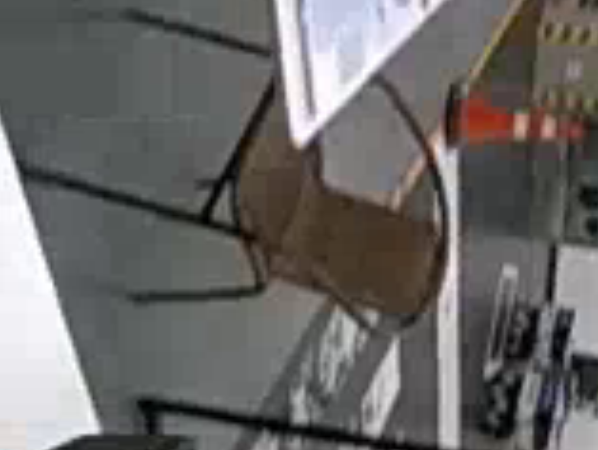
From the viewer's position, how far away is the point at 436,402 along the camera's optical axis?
5712mm

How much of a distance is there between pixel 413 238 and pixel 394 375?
8.749ft

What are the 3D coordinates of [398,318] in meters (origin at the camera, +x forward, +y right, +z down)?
(1.962, 0.236, 0.222)

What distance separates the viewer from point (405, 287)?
6.531ft

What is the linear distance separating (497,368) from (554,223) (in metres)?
2.542

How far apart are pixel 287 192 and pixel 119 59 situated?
1.667 ft

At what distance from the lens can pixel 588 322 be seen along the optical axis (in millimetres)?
9649

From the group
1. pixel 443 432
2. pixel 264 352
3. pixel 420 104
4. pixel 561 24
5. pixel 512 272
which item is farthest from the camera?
pixel 512 272

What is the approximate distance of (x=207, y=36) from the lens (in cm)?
196.7

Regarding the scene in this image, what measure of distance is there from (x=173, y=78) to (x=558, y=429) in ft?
23.032

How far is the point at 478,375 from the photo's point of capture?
24.523 ft

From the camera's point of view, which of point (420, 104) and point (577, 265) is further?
point (577, 265)

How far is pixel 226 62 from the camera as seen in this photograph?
247.7 cm

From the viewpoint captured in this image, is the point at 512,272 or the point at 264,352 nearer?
the point at 264,352

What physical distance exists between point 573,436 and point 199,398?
766.0cm

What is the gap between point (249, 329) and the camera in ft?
9.396

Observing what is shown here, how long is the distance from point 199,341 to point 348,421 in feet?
5.114

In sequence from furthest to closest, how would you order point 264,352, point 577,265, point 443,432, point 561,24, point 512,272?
point 577,265 > point 512,272 > point 561,24 > point 443,432 > point 264,352

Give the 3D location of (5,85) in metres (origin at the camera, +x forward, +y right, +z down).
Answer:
(1.749, -0.545, -0.269)

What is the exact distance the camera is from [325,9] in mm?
1226

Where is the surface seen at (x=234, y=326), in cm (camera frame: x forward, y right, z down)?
(276.6, -19.1, 32.2)

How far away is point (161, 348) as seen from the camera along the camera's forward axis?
238.9 centimetres
